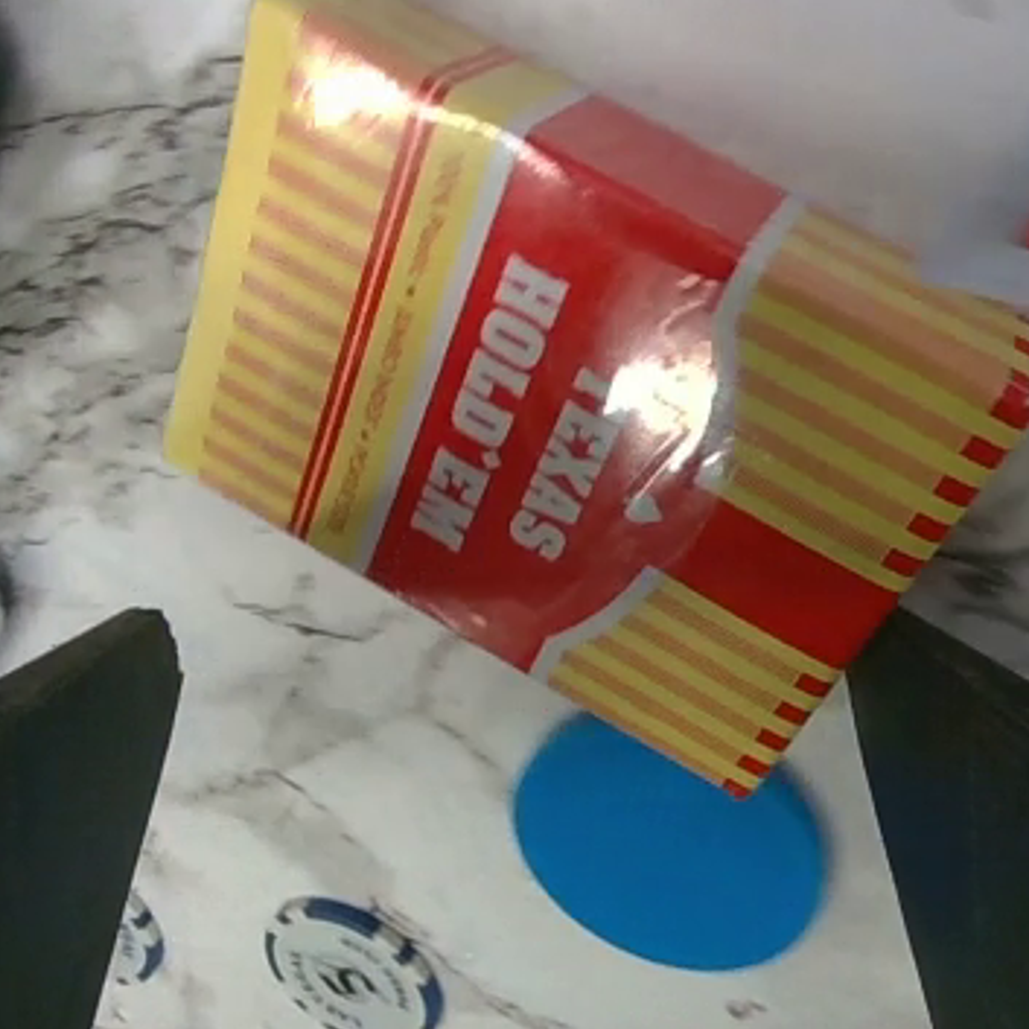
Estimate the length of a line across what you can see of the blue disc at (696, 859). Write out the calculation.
Real size ≈ 5.0 cm
Edges: (514, 808), (820, 894)
Size in pixels = √((820 - 514)² + (894 - 808)²) = 318 px
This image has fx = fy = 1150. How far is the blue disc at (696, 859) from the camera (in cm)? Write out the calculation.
Depth = focal length × real size / size in pixels = 1150 × 5.0 / 318 = 18.1 cm
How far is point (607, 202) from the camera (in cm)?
11.5
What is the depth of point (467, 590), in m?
0.14
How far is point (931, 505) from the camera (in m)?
0.12
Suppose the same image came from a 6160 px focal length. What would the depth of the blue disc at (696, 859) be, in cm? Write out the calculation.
Depth = focal length × real size / size in pixels = 6160 × 5.0 / 318 = 96.9 cm
